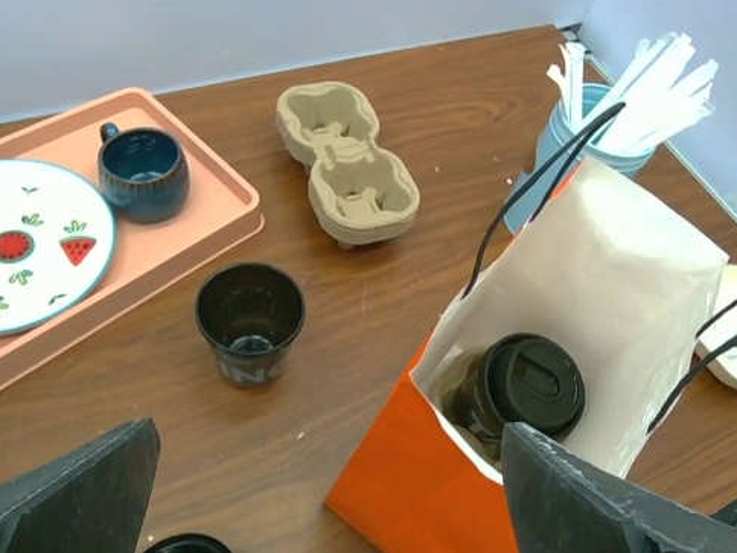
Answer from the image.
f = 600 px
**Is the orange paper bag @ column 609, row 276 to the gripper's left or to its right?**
Right!

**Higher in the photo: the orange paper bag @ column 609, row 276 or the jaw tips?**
The orange paper bag @ column 609, row 276 is higher in the photo.

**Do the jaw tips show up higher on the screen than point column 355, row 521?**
Yes.

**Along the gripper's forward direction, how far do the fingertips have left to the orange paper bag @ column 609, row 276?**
23.1 centimetres or so.

